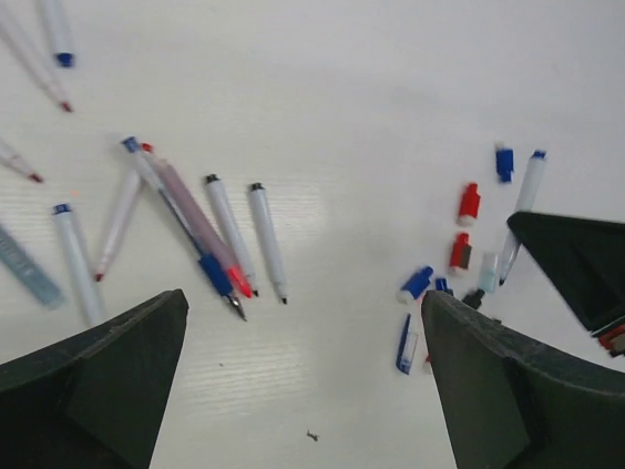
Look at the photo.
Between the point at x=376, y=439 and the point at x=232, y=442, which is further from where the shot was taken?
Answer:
point at x=376, y=439
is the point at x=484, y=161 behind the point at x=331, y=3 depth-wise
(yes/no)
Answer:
yes
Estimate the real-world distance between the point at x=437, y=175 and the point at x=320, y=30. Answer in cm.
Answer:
15.7
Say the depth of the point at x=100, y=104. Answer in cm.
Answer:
26.3
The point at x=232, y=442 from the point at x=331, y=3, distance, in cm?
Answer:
33.5
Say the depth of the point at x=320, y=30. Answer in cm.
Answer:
34.0
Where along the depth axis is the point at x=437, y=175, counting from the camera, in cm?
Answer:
39.0
